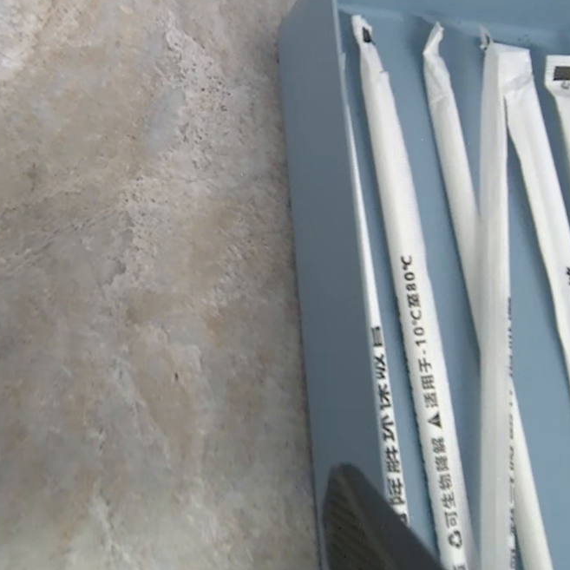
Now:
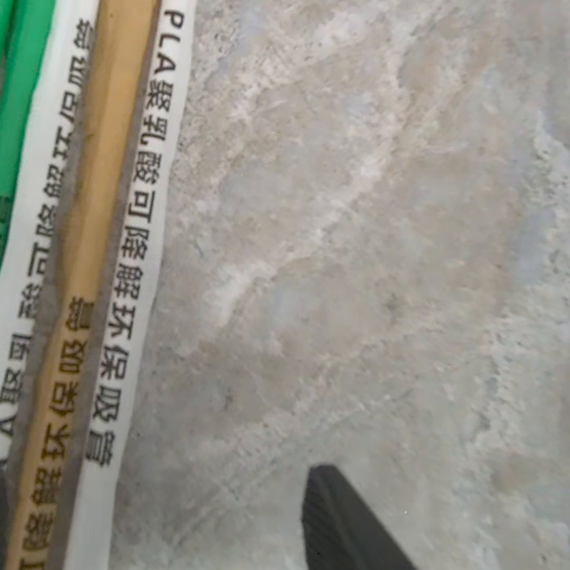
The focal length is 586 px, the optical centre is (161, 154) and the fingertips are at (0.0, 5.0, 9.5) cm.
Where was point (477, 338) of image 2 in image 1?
[113, 198]
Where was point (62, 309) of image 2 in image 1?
out of view
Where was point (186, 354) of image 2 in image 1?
out of view
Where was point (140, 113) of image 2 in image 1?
out of view
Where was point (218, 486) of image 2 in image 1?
out of view
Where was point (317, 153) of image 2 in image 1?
out of view
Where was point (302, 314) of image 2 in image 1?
out of view
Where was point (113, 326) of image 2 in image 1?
out of view
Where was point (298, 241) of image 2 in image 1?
out of view
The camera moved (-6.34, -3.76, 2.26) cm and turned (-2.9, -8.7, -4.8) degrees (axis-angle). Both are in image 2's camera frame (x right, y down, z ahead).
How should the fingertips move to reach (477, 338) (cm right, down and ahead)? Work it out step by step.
Same point in image 1: (113, 198)
Lens distortion: small
Without the rotation = (113, 198) rotated by (2.9, 8.7, 4.8) degrees = (200, 168)
Disparity in x = 200 - 477 = -277 px
Pixels from centre = 200 - 161 = 39 px
Depth = (focal length * move right - pixels from centre * move ahead) / disparity = (586 * (-6.34) - 39 * 2.26) / (-277) = (-3715.24 - 88.14) / (-277) = -3803.38 / (-277) = 13.7 cm
Right of the camera: about 7.4 cm
Down from the camera: about 4.1 cm
From the fingertips = (right, down, depth) - fingertips = (7.4, 4.1, 13.7) - (0.0, 5.0, 9.5) = (7.4, -0.9, 4.2) cm
Between the fingers? no
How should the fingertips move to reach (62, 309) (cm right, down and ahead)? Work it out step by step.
Same point in image 1: out of view, so can't triangulate
Estimated depth: about 11.8 cm
Right of the camera: about -2.0 cm
Down from the camera: about 2.9 cm
From the fingertips = (right, down, depth) - fingertips = (-2.0, 2.9, 11.8) - (0.0, 5.0, 9.5) = (-2.0, -2.1, 2.3) cm
Between the fingers? no
